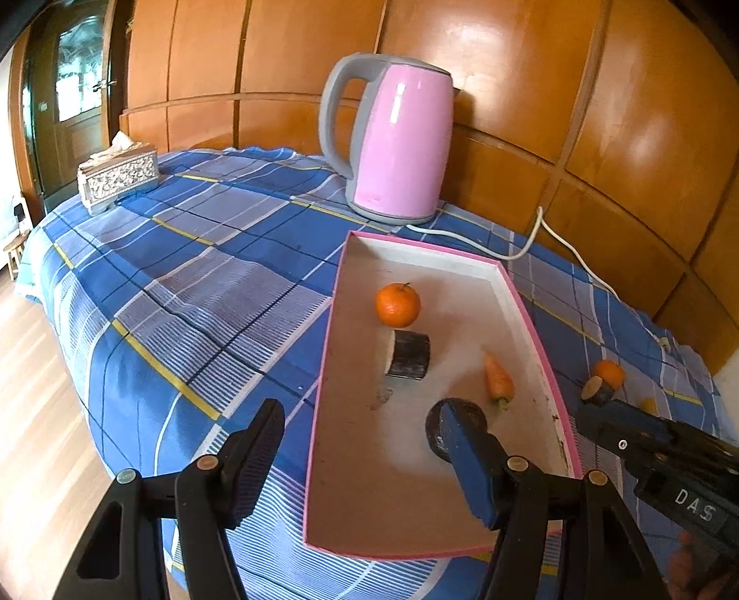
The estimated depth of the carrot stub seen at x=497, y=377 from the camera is 21.5 cm.
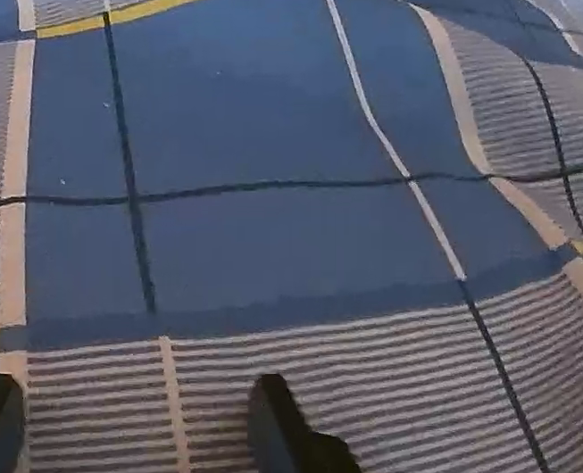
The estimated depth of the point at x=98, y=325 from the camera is 13.1 cm.
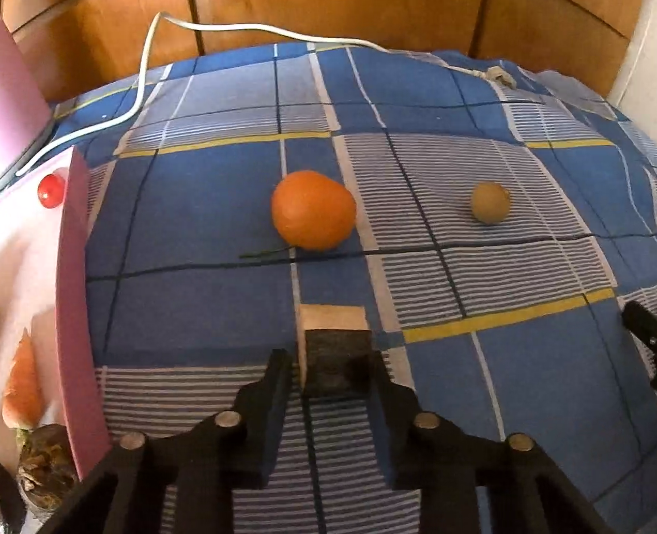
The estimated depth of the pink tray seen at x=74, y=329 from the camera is 10.5 cm.
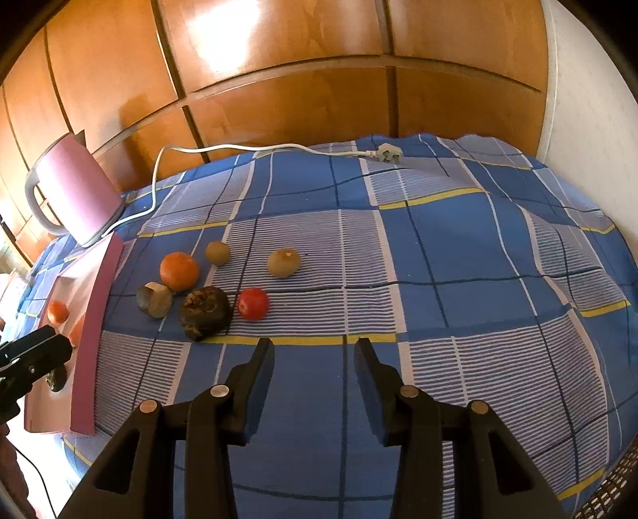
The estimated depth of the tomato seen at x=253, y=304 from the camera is 18.0 cm.
